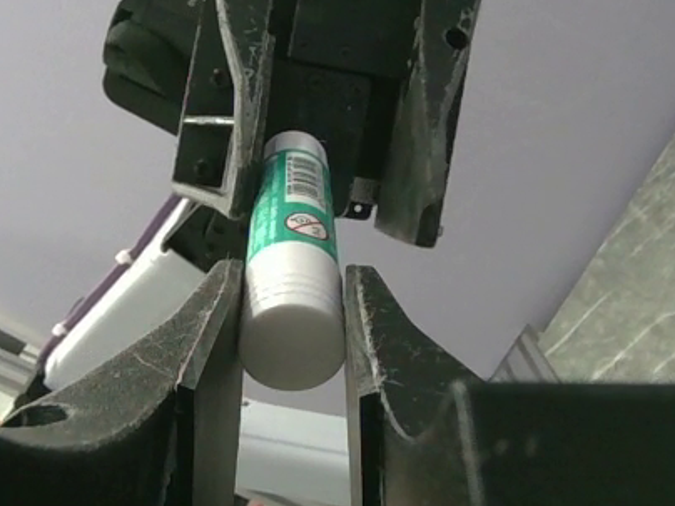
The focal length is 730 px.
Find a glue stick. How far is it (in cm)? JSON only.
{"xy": [289, 328], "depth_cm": 10.3}
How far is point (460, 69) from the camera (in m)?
0.217
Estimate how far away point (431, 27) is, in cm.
22.5
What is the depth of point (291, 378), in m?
0.085
